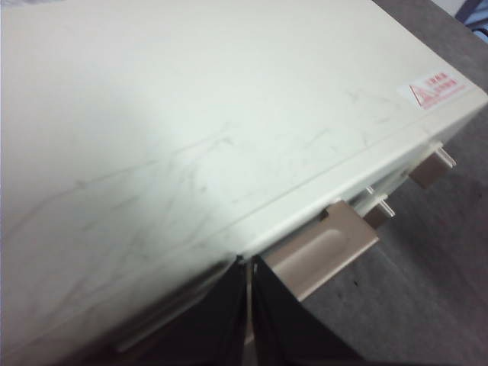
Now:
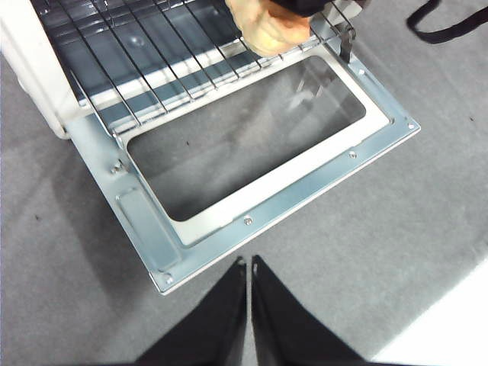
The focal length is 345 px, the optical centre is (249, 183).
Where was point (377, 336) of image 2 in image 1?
out of view
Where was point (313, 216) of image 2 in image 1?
out of view
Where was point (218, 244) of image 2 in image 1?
out of view
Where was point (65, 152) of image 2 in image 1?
out of view
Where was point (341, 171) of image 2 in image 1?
out of view
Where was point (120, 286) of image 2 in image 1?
out of view
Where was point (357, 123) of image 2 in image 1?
out of view
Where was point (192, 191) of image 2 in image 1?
out of view
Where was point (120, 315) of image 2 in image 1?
out of view
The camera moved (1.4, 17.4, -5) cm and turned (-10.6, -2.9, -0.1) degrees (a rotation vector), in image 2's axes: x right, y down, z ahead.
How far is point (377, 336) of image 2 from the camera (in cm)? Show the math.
Same point in image 1: out of view, so can't triangulate
Depth by eye ≈ 30.7 cm
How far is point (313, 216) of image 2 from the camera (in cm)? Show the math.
Same point in image 1: out of view, so can't triangulate
Depth by eye ≈ 34.2 cm
